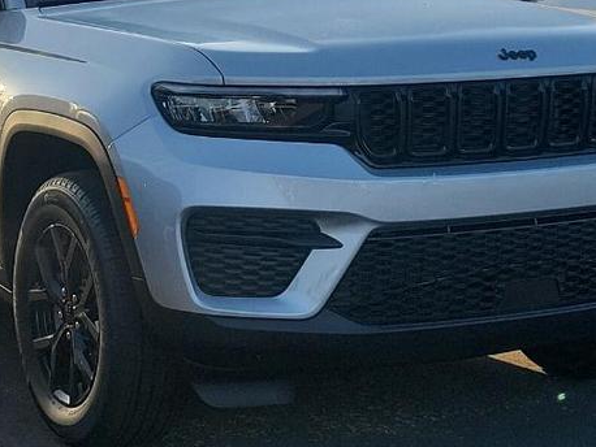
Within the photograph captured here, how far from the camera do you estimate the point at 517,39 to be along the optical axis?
15.5 ft

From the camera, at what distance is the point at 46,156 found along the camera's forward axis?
5.25 meters

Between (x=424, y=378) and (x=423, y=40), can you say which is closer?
(x=423, y=40)

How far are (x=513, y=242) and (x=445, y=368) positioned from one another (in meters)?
1.49

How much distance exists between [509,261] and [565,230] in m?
0.20

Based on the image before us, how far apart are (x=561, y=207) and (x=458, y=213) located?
0.33 metres

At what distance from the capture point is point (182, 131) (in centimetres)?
450

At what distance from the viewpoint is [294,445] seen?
16.8 feet

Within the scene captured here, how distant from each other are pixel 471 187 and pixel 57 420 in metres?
1.53

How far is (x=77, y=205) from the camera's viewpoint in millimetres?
4822

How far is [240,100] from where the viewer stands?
4.46 meters

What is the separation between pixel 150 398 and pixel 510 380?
1.54 meters

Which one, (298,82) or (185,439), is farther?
(185,439)

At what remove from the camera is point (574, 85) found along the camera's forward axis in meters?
4.71

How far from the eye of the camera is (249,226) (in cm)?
441

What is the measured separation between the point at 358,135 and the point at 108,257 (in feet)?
2.68

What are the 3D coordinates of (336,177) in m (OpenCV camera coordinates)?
(0.10, -0.12, 4.37)

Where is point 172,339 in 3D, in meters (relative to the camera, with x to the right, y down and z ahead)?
(-0.34, 0.32, 4.55)

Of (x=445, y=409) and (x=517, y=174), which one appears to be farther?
(x=445, y=409)

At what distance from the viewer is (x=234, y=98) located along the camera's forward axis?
4.46 metres

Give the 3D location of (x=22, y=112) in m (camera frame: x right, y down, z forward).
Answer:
(-0.86, -0.35, 5.14)
